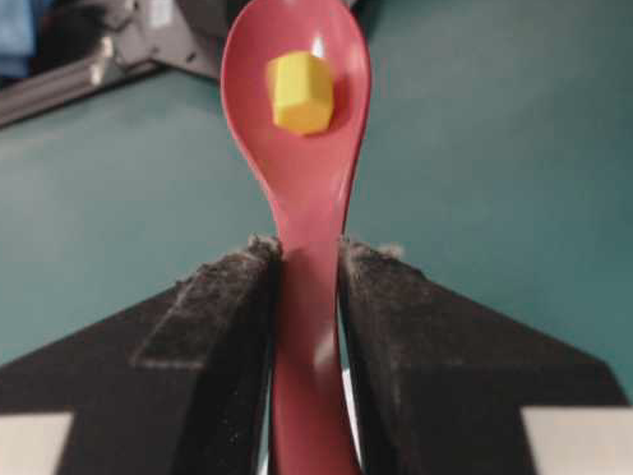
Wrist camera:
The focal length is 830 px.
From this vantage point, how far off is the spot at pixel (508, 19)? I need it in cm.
Close to 62 cm.
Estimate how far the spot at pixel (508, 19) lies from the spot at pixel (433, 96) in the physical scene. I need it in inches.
Estimated: 3 in.
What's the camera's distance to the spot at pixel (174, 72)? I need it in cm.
Maybe 68 cm.
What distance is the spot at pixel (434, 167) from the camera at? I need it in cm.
That's 56 cm.
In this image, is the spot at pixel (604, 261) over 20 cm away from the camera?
yes
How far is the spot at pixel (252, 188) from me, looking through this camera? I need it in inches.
Maybe 23 in.
